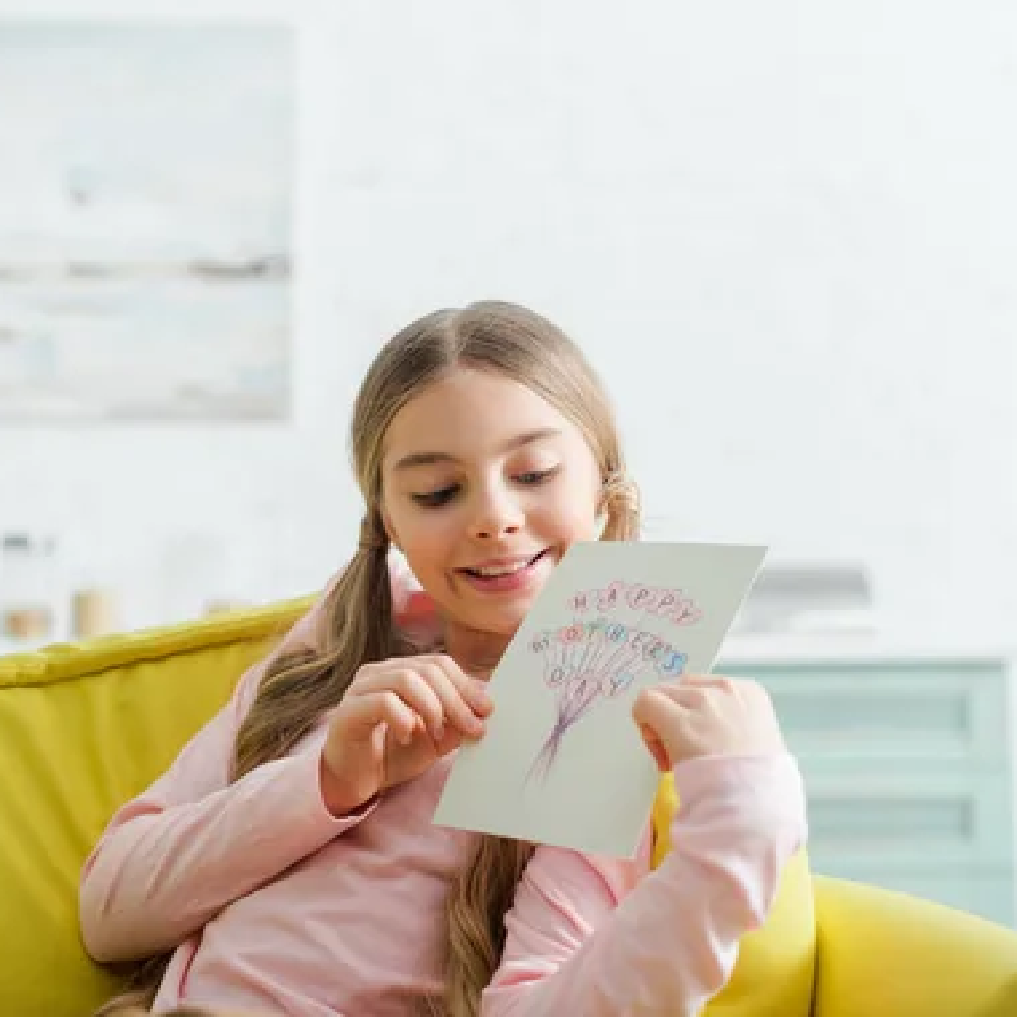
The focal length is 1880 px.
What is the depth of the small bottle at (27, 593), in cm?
363.7
